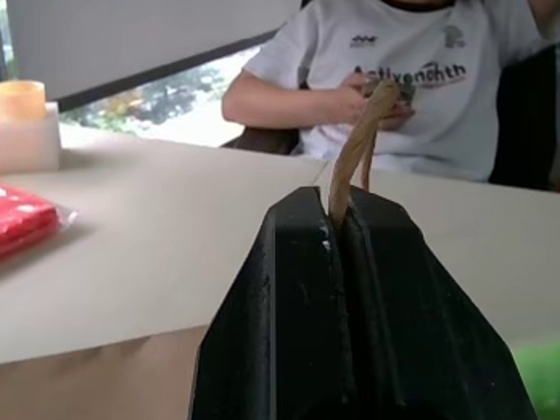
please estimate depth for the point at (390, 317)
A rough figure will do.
7 cm
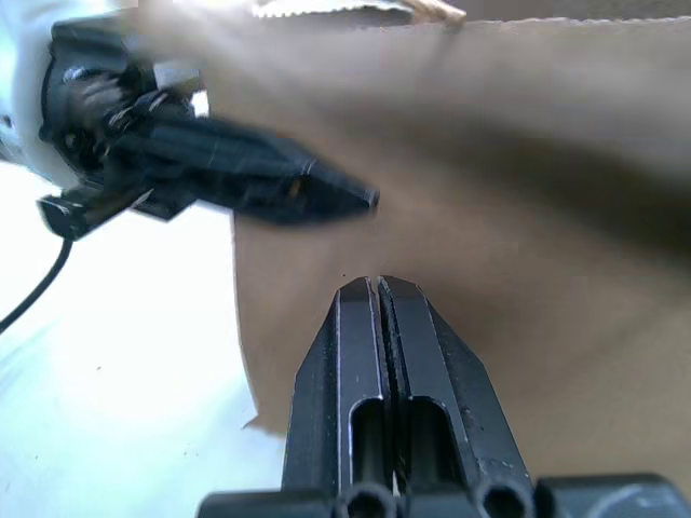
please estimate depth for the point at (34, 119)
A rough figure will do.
13 cm
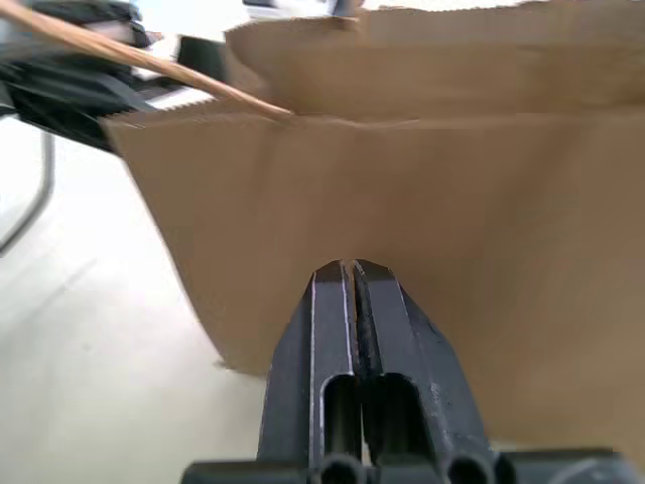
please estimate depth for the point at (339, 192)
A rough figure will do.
10 cm
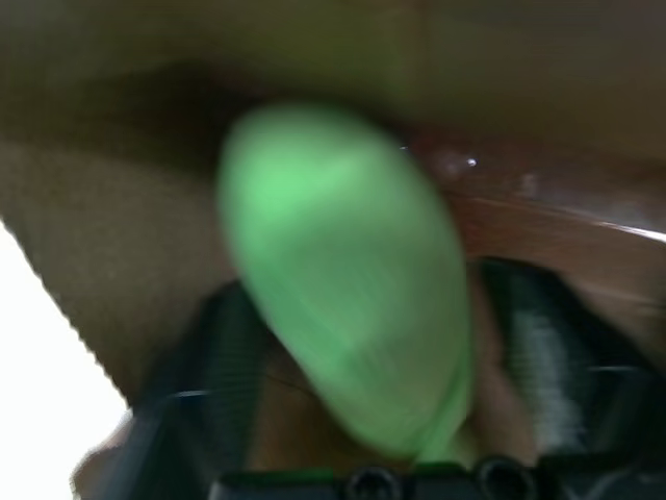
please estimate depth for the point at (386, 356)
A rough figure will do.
7 cm
